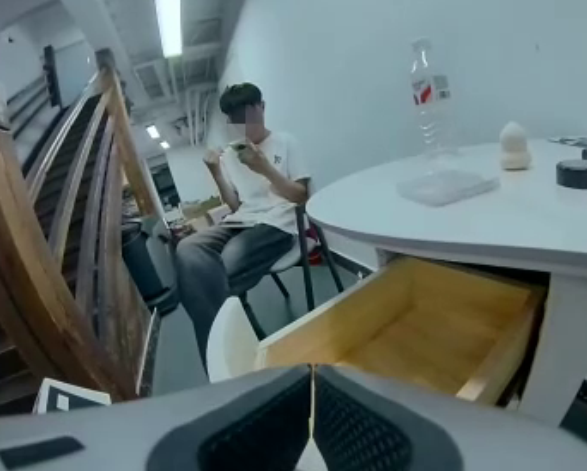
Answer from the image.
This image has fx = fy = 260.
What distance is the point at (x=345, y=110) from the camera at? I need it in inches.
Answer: Estimated at 45.3 in.
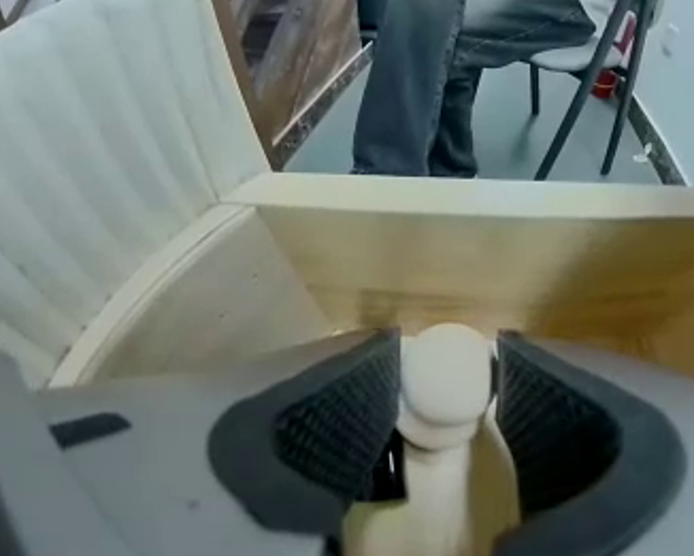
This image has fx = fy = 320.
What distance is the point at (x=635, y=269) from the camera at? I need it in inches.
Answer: Estimated at 3.3 in.
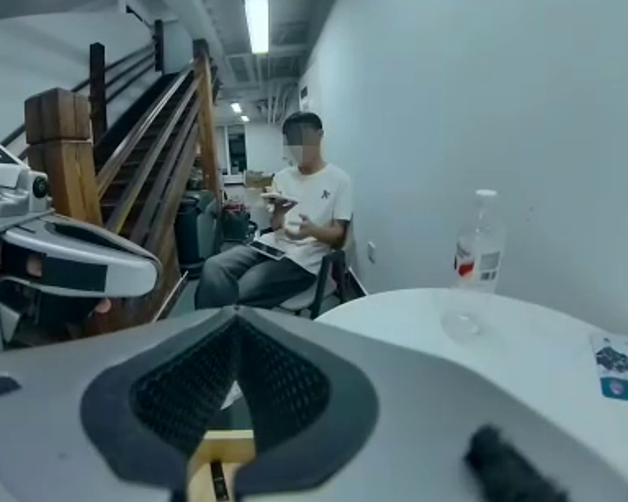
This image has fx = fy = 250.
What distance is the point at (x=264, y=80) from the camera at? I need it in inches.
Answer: Estimated at 137.7 in.
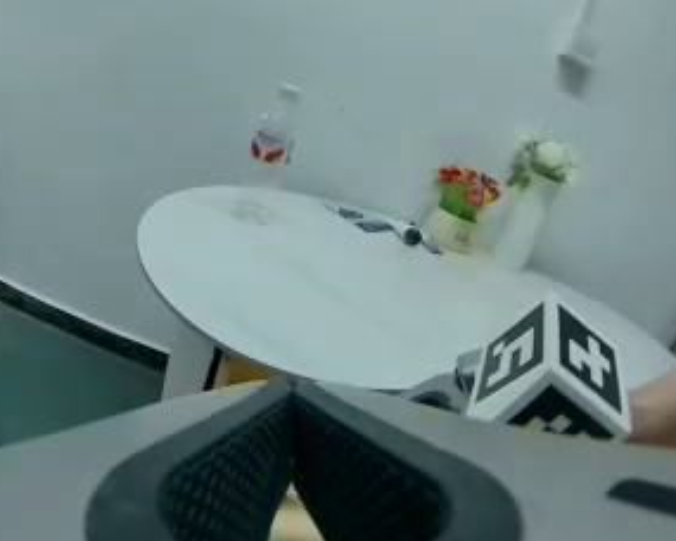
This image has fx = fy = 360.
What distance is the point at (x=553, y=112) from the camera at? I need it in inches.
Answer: Estimated at 32.3 in.
